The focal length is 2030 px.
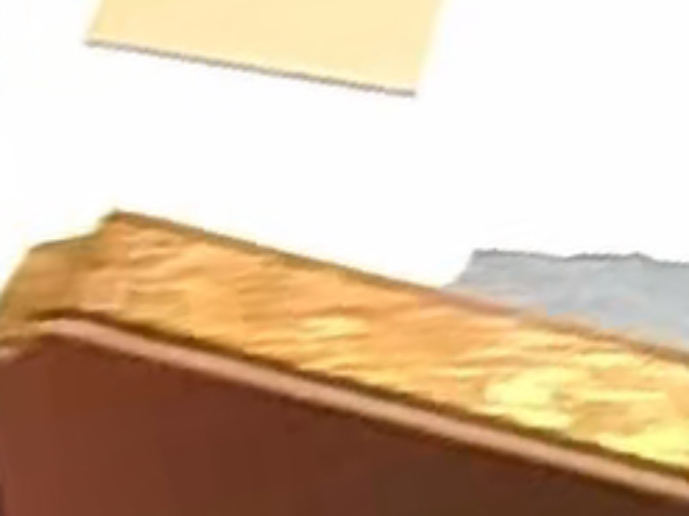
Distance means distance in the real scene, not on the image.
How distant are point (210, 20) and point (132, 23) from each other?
0.02 m

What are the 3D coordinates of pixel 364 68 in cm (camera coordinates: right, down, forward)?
(0.5, -5.2, 55.7)

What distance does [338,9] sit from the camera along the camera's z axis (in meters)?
0.57

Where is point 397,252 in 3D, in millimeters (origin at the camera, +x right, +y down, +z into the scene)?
(14, -1, 517)

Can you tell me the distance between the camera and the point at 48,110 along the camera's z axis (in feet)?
1.76

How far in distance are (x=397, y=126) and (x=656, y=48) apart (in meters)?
0.08

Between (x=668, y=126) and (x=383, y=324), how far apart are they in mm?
348

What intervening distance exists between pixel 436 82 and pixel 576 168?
0.05m

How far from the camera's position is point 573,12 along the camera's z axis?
0.57m

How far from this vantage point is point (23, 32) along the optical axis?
1.860 ft

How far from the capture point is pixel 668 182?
20.95 inches

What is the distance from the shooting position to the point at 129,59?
555 millimetres

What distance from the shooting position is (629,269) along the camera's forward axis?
0.51 meters

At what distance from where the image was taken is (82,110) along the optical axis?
1.768 ft

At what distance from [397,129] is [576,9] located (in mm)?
67

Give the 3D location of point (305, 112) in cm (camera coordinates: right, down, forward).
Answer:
(-1.0, -3.9, 54.7)

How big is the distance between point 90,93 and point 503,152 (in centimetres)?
11.2

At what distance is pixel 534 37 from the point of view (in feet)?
1.86
